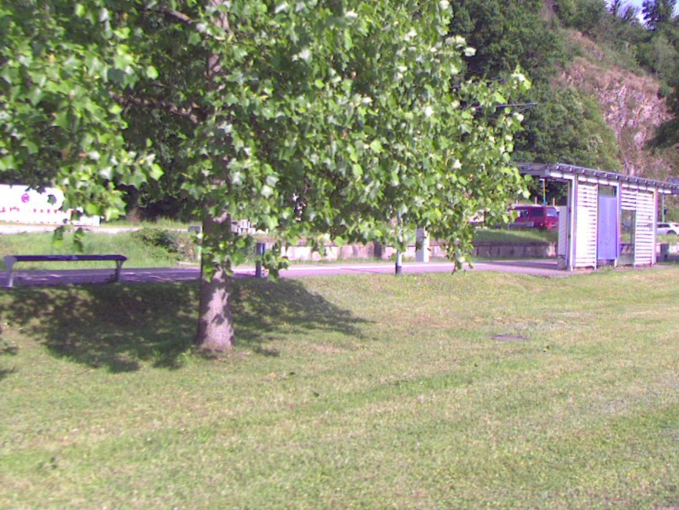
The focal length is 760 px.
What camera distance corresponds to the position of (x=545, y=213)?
48.2 metres

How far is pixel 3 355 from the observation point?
872 centimetres

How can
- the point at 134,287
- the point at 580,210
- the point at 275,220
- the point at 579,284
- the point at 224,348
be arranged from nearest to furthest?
1. the point at 275,220
2. the point at 224,348
3. the point at 134,287
4. the point at 579,284
5. the point at 580,210

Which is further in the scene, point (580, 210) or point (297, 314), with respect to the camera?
point (580, 210)

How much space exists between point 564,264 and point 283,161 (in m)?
16.5

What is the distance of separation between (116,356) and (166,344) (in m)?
0.58

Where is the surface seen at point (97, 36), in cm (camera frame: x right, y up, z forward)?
(-194, 169, 608)

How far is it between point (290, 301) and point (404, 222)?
6032 millimetres

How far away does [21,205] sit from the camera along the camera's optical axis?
46212 mm

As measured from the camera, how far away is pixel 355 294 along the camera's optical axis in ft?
48.2

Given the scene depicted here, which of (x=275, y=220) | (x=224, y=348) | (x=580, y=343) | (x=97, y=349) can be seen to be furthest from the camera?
(x=580, y=343)

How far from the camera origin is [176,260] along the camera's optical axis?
984 inches

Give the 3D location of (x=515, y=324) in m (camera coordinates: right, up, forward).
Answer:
(2.86, -1.08, 12.41)

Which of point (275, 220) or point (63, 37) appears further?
point (275, 220)

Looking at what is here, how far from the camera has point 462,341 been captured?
10.6 meters

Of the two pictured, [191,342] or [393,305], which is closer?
[191,342]

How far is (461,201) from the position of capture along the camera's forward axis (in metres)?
9.56

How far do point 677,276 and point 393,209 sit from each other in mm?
15623

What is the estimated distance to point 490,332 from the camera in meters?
11.8

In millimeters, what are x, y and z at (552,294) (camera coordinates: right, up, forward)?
(4792, -856, 17150)

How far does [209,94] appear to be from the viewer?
22.7 ft

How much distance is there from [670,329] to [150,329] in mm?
7623

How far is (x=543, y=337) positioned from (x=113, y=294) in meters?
6.39
